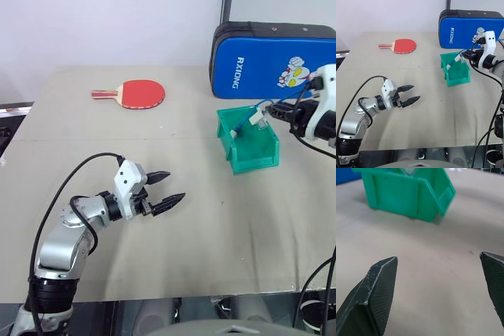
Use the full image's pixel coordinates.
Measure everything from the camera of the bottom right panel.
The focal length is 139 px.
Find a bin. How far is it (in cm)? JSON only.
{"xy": [409, 192], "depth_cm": 23.8}
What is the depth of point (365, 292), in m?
0.06
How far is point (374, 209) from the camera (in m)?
0.30
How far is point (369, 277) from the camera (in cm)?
6.8
